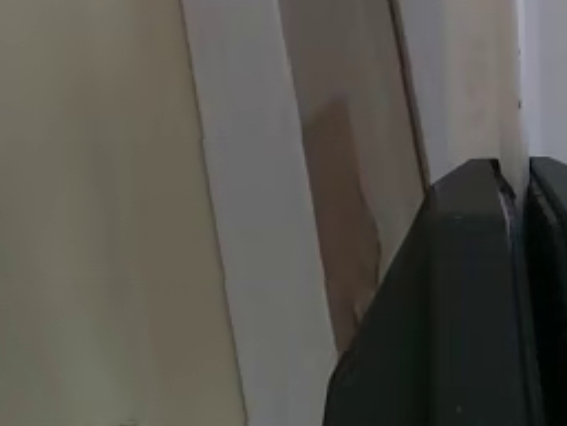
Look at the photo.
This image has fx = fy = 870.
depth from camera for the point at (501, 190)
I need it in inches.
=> 3.2 inches
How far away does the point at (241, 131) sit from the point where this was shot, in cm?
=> 16.2 centimetres
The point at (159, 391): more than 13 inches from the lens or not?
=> no
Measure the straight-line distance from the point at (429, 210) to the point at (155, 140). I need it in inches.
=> 3.4 inches
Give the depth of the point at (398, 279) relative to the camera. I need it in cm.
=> 7.3 centimetres
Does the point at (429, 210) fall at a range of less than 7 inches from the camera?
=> yes
